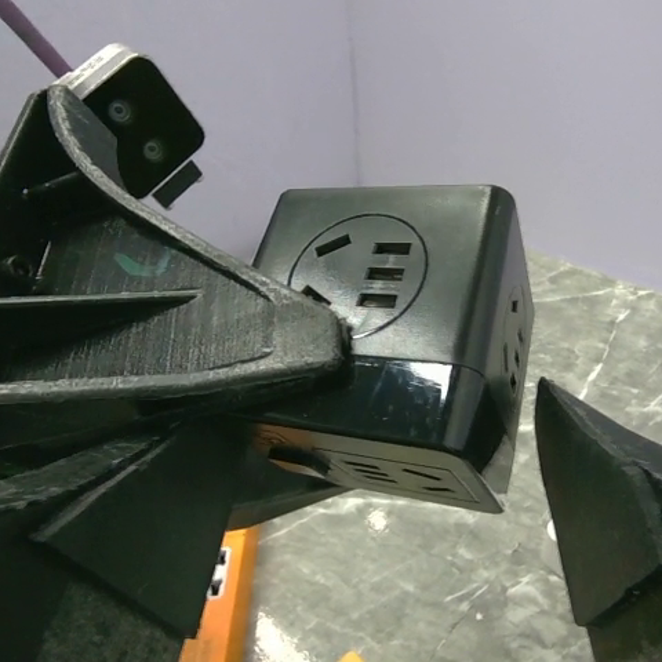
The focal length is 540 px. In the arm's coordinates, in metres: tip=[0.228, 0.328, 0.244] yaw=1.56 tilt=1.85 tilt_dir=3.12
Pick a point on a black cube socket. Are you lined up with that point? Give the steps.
Black cube socket: pixel (419, 265)
Where the gripper would land if it went straight down: (388, 395)
Gap right in the picture ~ 0.010 m
Gap up in the picture ~ -0.015 m (measured parallel to the ground, though from here the point appears above the landing spot)
Picture right, in the arm's axes = (cos(yaw), sin(yaw)) = (cos(1.56), sin(1.56)) = (0.011, 1.000)
Picture up, in the arm's axes = (-sin(yaw), cos(yaw)) = (-1.000, 0.011)
Move = gap right * picture right + gap up * picture up = 0.010 * (0.011, 1.000) + (-0.015) * (-1.000, 0.011) = (0.015, 0.010) m
Goal = tip + move = (0.228, 0.328) + (0.015, 0.010) = (0.243, 0.338) m
Length of the move = sqrt(0.015**2 + 0.010**2) = 0.018 m
Lined up (within 0.02 m)? 0.018 < 0.02, so yes
